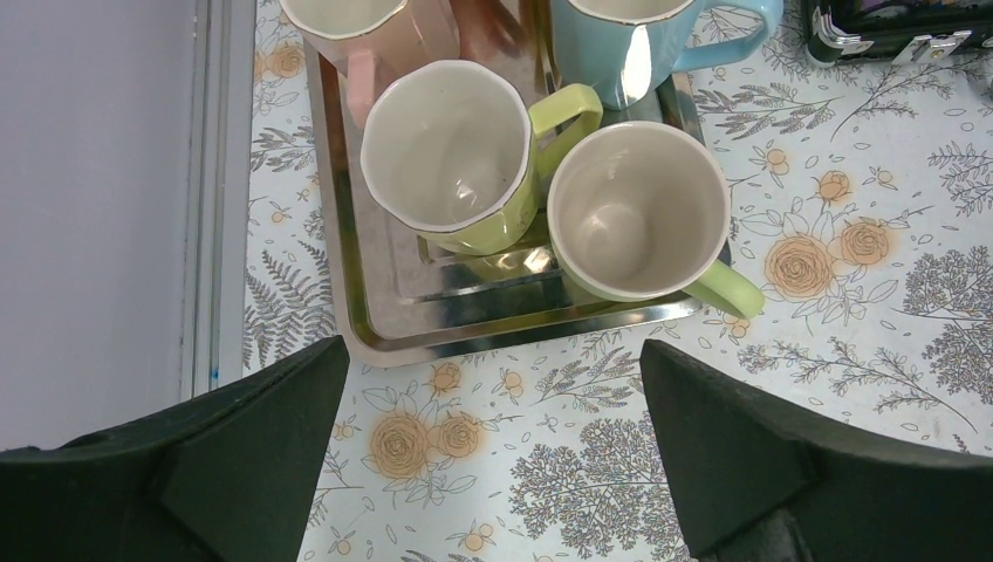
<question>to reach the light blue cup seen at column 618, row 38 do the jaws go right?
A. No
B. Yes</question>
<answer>B</answer>
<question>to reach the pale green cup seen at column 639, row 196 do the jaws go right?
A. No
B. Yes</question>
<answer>B</answer>
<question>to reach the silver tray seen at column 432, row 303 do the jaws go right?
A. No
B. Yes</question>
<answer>A</answer>
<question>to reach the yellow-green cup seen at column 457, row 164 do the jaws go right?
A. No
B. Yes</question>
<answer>A</answer>
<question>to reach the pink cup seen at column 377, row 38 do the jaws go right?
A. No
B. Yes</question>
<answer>A</answer>
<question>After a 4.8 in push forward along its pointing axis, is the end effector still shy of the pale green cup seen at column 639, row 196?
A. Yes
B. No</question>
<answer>A</answer>
